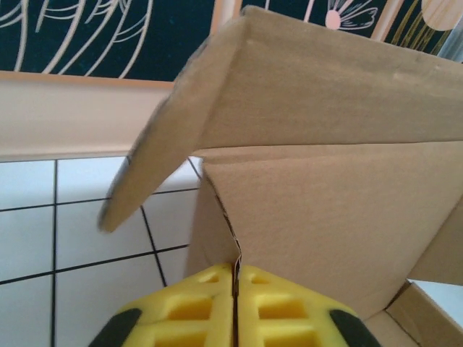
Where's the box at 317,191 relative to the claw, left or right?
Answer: Right
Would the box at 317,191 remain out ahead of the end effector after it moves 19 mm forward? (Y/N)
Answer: Y
